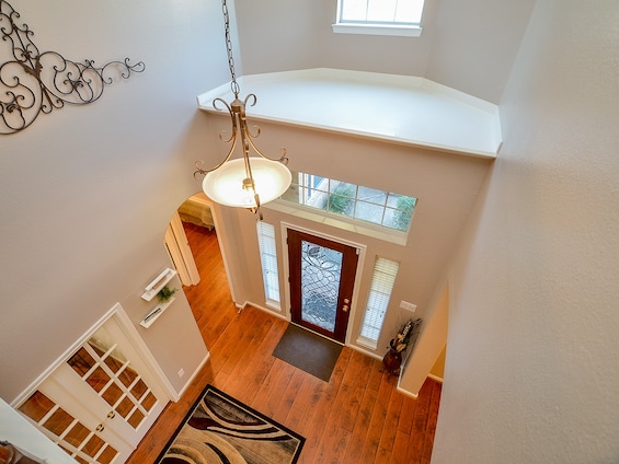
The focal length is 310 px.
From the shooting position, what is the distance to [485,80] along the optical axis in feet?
8.76

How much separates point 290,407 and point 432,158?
343 cm

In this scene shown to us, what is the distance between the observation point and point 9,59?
5.58ft

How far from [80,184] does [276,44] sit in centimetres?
251

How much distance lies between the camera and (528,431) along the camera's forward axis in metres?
0.88

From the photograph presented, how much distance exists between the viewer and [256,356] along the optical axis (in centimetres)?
449

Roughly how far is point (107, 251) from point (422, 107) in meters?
3.13

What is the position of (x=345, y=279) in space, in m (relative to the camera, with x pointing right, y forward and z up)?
(0.45, 3.92, -0.61)

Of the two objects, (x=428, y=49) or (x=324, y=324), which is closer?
(x=428, y=49)

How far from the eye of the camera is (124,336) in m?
3.02

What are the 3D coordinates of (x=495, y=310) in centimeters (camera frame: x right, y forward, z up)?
(82, 138, -35)

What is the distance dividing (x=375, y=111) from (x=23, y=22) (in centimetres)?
258

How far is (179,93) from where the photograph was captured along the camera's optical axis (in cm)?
280

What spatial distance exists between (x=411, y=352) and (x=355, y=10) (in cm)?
405

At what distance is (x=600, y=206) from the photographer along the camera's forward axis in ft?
2.57

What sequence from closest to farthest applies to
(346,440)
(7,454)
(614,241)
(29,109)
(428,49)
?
(614,241), (7,454), (29,109), (428,49), (346,440)

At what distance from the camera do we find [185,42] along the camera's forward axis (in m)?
2.73

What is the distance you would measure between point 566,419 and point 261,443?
374 centimetres

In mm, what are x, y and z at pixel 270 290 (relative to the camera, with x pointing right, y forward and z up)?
(-635, 4817, -931)

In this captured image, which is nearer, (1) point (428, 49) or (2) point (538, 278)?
(2) point (538, 278)

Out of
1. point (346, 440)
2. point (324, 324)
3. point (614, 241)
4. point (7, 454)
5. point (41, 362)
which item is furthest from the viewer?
point (324, 324)

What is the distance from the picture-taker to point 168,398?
153 inches
